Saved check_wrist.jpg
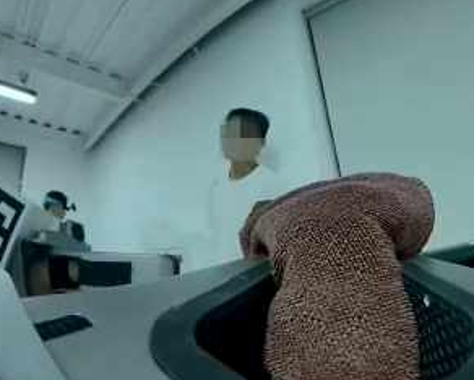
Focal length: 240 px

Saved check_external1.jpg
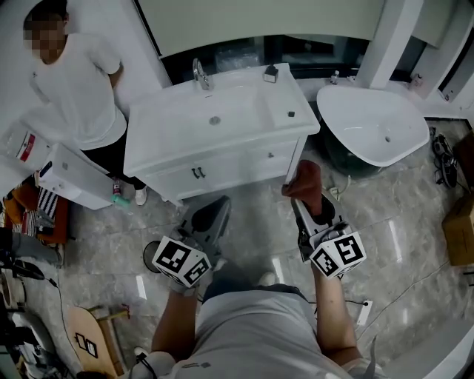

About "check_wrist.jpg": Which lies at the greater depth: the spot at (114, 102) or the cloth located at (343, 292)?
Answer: The spot at (114, 102).
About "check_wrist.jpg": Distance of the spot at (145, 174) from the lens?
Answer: Around 7 ft.
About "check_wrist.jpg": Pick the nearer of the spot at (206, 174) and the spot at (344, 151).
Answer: The spot at (344, 151).
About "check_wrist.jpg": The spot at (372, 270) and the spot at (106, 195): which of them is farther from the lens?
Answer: The spot at (106, 195).
